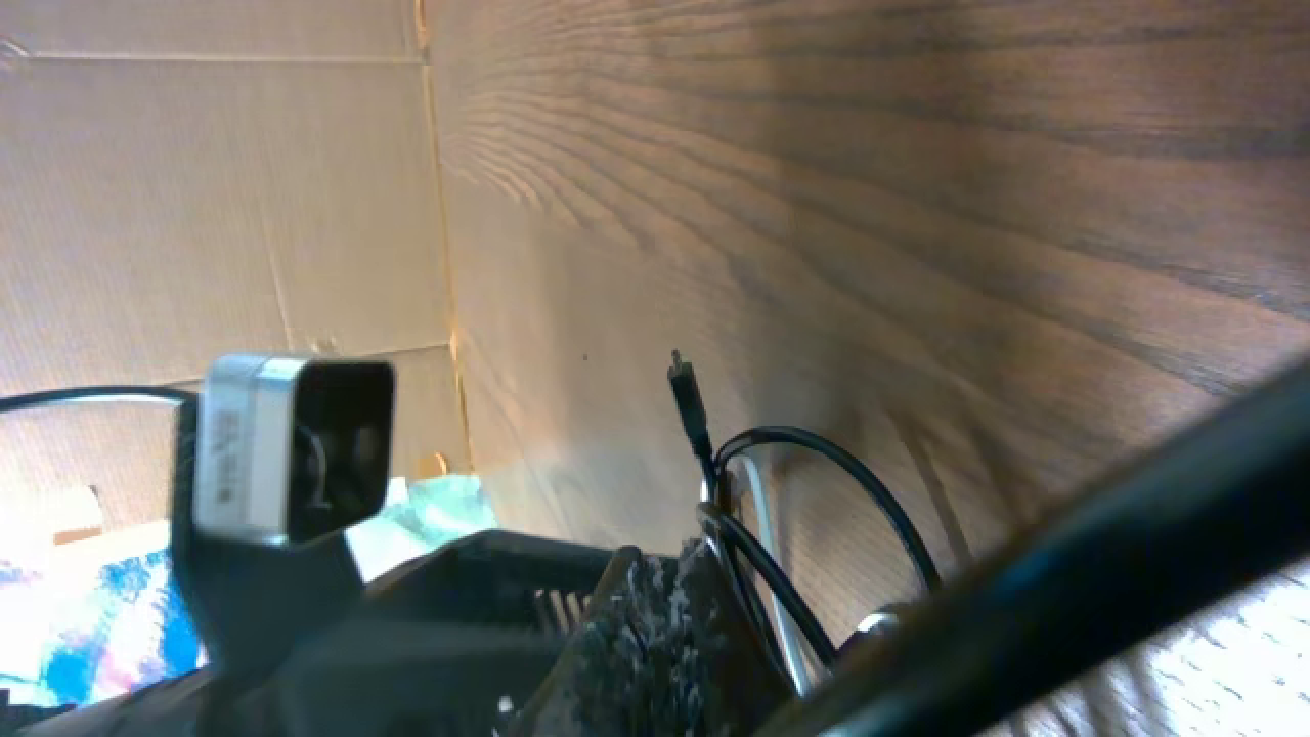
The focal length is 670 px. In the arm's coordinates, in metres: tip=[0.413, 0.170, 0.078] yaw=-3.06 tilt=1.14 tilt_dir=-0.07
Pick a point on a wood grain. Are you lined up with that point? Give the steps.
Wood grain: at (944, 211)
Where the gripper would land if lowered vertically: (1054, 490)
Error right in the image ≈ -0.034 m
Error up in the image ≈ 0.052 m
Image right, in the arm's axes = (cos(yaw), sin(yaw)) = (cos(-3.06), sin(-3.06)) = (-0.997, -0.082)
Image up, in the arm's axes = (-sin(yaw), cos(yaw)) = (0.082, -0.997)
Move = error right × image right + error up × image up = -0.034 × (-0.997, -0.082) + 0.052 × (0.082, -0.997) = (0.038, -0.049) m
New position = tip + move = (0.413, 0.170) + (0.038, -0.049) = (0.451, 0.121) m
Length of the move = √(0.038² + (-0.049)²) = 0.062 m
Lined up (within 0.02 m)? 0.062 ≥ 0.02, so no
